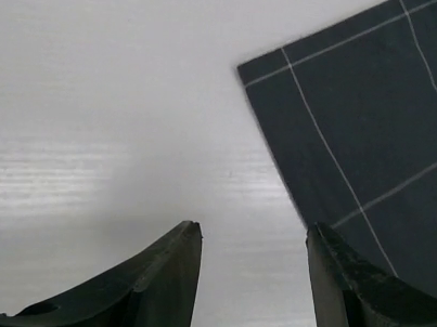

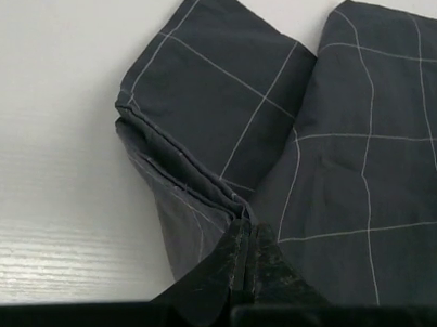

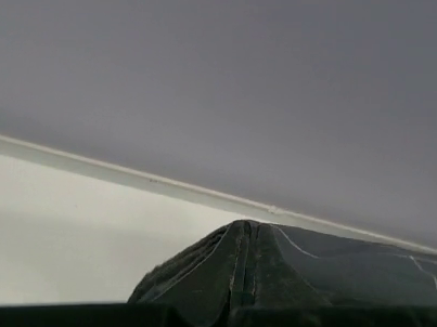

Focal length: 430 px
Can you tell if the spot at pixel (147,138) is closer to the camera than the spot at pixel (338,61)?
No
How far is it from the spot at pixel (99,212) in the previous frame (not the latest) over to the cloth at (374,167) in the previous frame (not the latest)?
About 240 millimetres.
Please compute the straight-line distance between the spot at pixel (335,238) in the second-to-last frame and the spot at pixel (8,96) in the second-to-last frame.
Roughly 271 millimetres in a straight line.
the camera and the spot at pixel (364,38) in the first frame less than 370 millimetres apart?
Yes
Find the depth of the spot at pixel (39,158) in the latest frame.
Close to 585 millimetres.
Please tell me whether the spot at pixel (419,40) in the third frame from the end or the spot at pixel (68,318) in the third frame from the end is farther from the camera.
The spot at pixel (419,40) in the third frame from the end, it's more distant.
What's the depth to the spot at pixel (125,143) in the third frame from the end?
216 millimetres from the camera.
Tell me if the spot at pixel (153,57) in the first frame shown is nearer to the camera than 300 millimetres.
Yes
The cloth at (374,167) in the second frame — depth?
It's about 379 millimetres away.
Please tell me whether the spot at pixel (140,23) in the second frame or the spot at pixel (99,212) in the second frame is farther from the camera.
The more distant is the spot at pixel (140,23) in the second frame.
